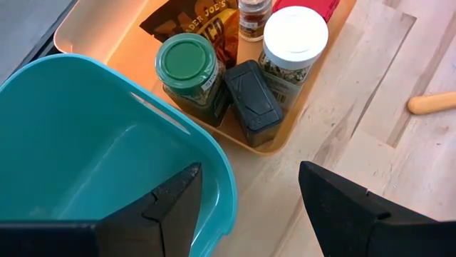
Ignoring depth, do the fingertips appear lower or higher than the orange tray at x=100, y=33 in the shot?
lower
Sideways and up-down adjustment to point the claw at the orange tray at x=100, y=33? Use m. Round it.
0.17 meters left and 0.07 meters up
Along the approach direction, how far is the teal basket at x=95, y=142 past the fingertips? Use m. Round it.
0.14 meters
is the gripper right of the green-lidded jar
yes
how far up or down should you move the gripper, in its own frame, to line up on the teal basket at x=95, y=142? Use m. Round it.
0.04 meters down
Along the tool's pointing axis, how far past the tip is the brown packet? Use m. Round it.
0.11 meters
